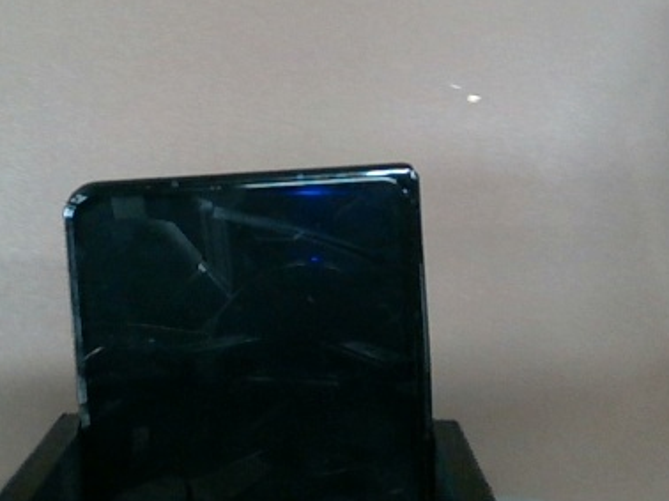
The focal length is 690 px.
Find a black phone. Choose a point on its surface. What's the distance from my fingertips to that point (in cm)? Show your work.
Where the fingertips would meet: at (259, 444), depth: about 16.4 cm
Black phone: at (252, 314), depth: about 13.1 cm
Ahead = object depth - fingertip depth = 13.1 - 16.4 = -3.3 cm
Right of the fingertips: about 0.1 cm
Down from the fingertips: about -3.8 cm
Total distance = sqrt(ahead^2 + right^2 + down^2) = sqrt((-3.3)^2 + 0.1^2 + (-3.8)^2) = 5.0 cm
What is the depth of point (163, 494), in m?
0.132
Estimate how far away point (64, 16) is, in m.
0.200
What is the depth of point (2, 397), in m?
0.179
